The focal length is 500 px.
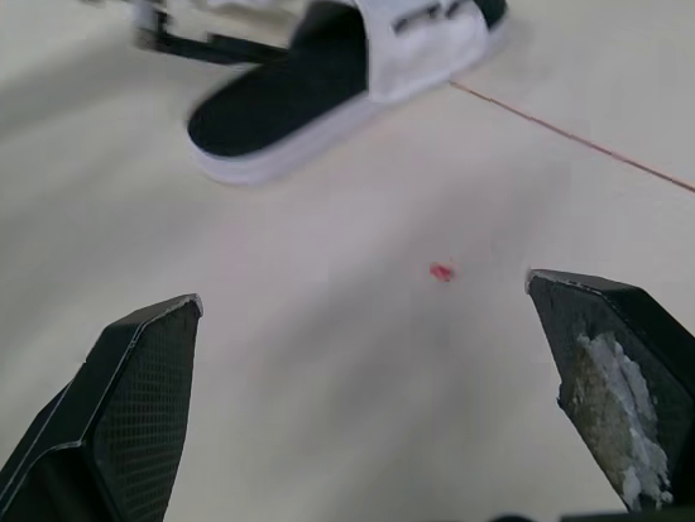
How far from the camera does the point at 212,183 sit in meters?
0.30

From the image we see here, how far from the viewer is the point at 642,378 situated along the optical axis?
0.226 ft

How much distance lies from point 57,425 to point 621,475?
0.258ft

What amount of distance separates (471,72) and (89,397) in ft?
1.14

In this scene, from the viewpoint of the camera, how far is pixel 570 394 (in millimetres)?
88

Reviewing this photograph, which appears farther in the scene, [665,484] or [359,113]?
[359,113]

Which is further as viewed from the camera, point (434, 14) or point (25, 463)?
point (434, 14)

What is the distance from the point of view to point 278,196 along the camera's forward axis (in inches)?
11.58

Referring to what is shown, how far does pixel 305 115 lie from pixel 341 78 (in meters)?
0.04

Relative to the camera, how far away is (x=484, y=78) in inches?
13.66

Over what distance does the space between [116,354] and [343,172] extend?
0.24 meters

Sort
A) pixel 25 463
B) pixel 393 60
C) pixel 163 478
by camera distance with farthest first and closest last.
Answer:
1. pixel 393 60
2. pixel 163 478
3. pixel 25 463

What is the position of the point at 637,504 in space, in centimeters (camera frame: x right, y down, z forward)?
(4.1, 3.4, 7.1)

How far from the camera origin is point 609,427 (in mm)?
76

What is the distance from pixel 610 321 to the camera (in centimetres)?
7.5

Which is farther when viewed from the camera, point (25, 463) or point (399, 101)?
point (399, 101)

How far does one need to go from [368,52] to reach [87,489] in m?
0.31

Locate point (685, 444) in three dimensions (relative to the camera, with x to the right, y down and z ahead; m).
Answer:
(0.042, 0.023, 0.062)

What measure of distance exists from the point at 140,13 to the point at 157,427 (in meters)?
0.32

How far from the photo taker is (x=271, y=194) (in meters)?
0.29

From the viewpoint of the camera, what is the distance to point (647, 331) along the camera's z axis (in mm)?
70

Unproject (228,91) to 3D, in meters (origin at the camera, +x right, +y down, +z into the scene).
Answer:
(-0.078, -0.109, 0.316)

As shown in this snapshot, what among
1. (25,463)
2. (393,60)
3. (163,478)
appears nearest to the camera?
(25,463)
